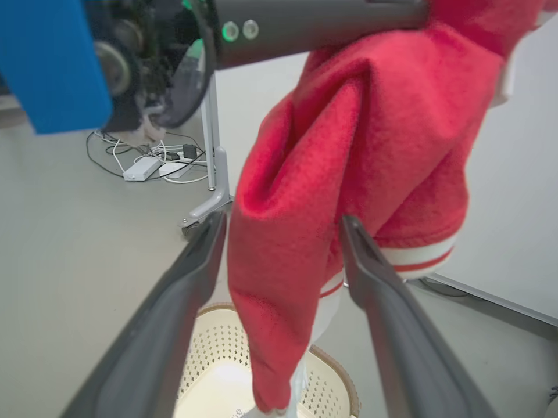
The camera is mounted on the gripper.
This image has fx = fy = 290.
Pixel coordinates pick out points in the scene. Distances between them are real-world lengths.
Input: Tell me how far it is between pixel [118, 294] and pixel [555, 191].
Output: 96.3 centimeters.
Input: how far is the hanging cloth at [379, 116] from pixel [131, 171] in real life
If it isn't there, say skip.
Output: 133.6 centimeters.
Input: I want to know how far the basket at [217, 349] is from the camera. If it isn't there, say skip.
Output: 54.0 centimeters.
